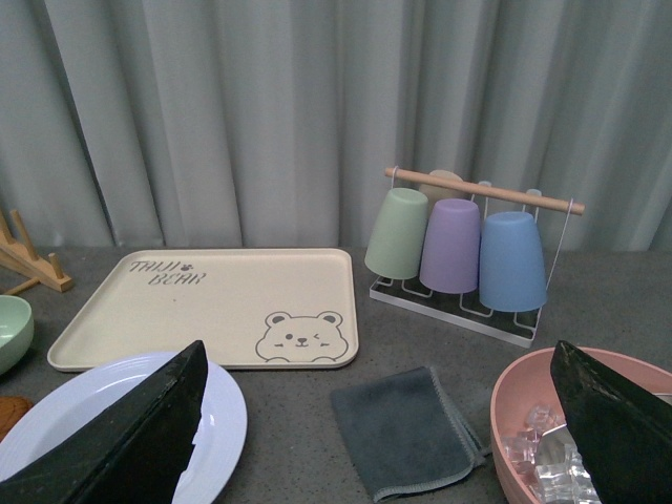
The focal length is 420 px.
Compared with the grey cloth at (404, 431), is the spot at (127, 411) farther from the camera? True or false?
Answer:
false
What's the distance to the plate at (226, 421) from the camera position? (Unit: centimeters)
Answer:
about 40.4 centimeters
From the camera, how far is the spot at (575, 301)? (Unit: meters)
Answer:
about 0.621 meters
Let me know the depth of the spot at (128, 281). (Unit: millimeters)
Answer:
about 665 millimeters
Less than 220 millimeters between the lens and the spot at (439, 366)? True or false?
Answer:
false
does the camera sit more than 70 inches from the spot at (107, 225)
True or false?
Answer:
false
